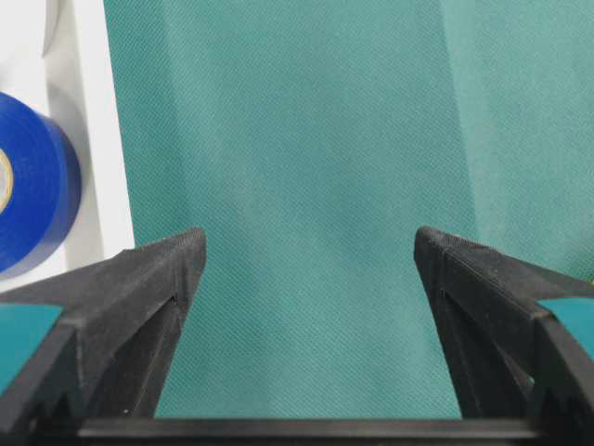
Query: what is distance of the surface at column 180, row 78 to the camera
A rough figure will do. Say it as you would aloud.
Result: two hundred forty-four millimetres
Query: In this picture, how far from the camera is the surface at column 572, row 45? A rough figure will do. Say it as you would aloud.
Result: two hundred thirty-five millimetres
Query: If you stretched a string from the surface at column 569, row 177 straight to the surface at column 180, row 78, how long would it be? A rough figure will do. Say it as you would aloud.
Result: one hundred sixty-one millimetres
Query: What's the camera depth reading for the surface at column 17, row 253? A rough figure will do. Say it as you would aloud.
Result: two hundred twenty-one millimetres
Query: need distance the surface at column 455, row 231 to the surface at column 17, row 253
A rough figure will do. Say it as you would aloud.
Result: one hundred sixty-seven millimetres
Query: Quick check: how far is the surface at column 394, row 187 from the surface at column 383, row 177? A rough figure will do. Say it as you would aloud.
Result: six millimetres
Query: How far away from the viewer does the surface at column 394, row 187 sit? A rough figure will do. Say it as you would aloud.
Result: two hundred thirty-four millimetres
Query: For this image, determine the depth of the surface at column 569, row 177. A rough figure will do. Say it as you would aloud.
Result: two hundred twenty-nine millimetres
